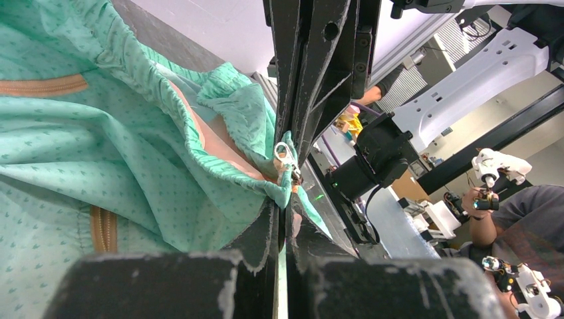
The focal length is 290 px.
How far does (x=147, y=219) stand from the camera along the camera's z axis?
0.557ft

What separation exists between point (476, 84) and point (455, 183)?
3686 mm

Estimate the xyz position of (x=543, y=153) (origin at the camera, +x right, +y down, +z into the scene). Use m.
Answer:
(3.317, -0.097, 3.674)

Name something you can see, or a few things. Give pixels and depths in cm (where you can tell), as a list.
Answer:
- mint hem (266, 183)
- orange pocket zip (40, 85): 17.3 cm

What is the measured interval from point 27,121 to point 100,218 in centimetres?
5.9

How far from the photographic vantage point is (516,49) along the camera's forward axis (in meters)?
0.373

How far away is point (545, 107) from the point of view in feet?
10.711

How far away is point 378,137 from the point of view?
44.1 centimetres

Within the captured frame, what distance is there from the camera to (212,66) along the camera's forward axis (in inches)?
17.87

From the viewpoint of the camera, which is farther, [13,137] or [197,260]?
[13,137]

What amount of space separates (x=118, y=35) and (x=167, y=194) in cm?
10.6

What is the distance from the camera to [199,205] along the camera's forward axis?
0.621 ft

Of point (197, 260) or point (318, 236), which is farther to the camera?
point (318, 236)

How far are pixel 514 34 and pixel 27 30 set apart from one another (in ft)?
1.692

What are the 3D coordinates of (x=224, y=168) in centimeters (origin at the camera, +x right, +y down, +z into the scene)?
(-3.2, 0.4, 15.0)

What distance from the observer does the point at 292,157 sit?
162mm

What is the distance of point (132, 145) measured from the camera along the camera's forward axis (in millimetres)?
166

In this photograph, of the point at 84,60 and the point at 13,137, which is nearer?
the point at 13,137
